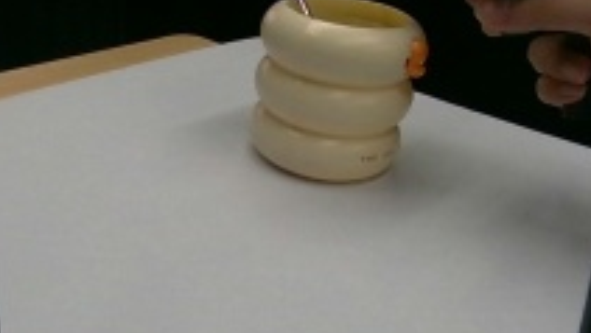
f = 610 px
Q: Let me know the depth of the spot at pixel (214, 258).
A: ~310 mm.
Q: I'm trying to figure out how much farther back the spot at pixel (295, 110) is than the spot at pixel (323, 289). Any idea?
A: ~74 mm.
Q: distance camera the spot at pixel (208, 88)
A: ~532 mm.
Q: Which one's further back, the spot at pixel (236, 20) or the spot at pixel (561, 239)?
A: The spot at pixel (236, 20).
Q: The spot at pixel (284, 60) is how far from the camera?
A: ~369 mm.
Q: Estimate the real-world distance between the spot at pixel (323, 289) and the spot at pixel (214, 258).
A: ~58 mm.
